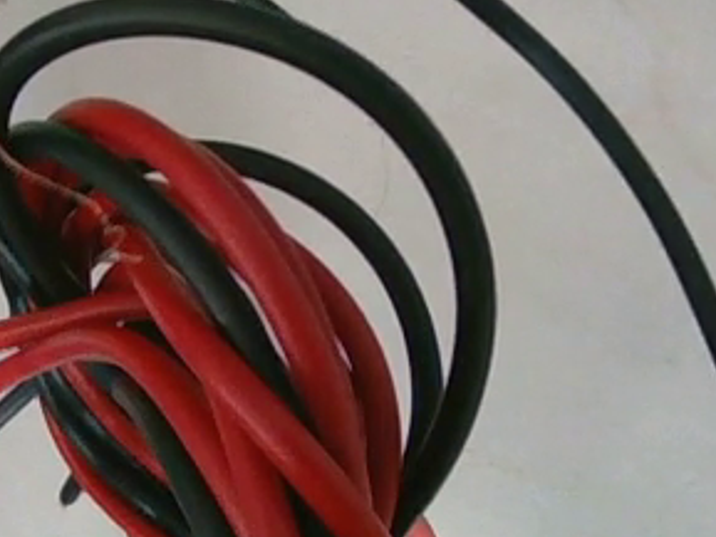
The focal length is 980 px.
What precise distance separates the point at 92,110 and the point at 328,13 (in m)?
0.18

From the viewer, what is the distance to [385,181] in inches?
9.57

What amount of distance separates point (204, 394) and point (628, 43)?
0.17 metres

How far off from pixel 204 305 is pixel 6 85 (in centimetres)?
3.1

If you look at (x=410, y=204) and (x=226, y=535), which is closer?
(x=226, y=535)

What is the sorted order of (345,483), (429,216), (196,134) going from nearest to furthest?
1. (345,483)
2. (429,216)
3. (196,134)

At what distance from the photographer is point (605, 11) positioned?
219mm

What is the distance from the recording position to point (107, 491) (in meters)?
0.10

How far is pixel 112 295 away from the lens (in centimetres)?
8.3

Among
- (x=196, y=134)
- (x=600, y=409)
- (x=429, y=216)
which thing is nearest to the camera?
(x=600, y=409)

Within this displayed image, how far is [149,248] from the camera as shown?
80 millimetres

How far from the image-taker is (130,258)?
81 mm

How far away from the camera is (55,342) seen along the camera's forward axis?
0.09m

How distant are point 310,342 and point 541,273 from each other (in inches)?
5.98

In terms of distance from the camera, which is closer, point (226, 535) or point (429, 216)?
point (226, 535)

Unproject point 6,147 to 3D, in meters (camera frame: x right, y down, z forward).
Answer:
(-0.032, -0.011, 0.086)

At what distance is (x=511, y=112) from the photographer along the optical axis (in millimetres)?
228

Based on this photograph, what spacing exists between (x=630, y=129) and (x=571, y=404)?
0.200 feet

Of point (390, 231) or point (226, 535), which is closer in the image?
point (226, 535)

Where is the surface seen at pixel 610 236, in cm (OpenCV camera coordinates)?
(5.5, -0.7, 21.3)

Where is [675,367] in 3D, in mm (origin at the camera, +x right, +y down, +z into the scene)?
(66, 21, 204)

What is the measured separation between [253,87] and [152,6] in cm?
18.2

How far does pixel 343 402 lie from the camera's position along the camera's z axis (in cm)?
7.6
